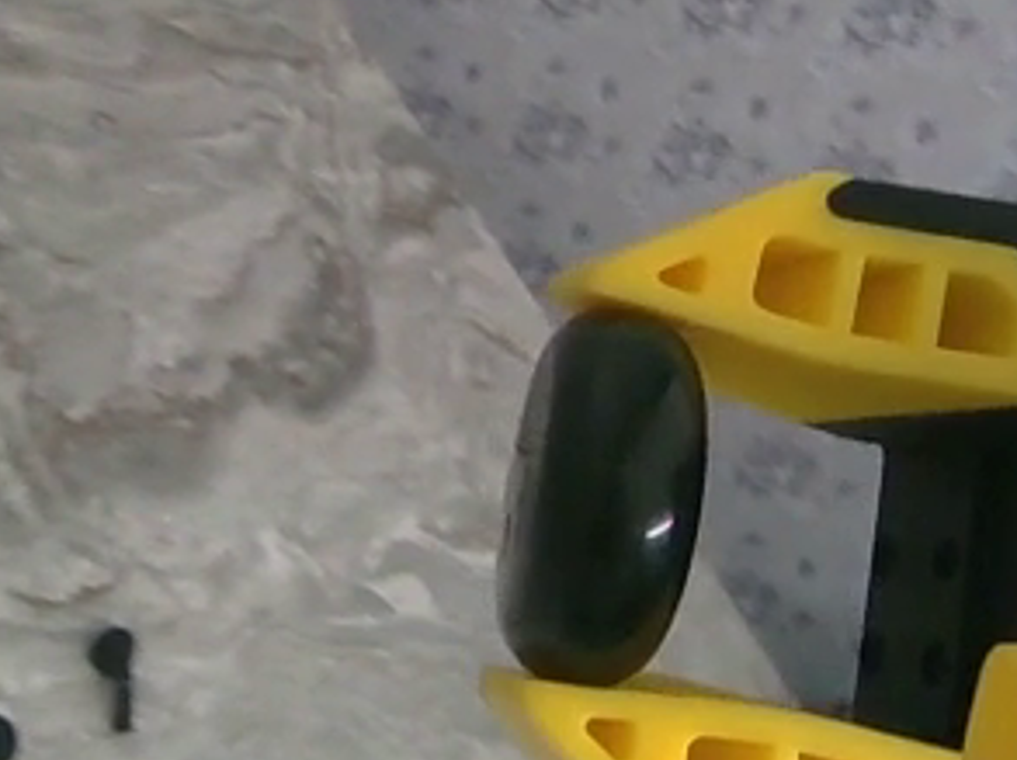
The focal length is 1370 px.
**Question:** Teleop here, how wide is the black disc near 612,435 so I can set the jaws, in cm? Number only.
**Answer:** 2.4

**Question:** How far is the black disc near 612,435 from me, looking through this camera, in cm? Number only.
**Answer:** 16.4

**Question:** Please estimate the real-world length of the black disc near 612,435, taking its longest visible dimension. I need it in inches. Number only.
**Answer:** 1.8

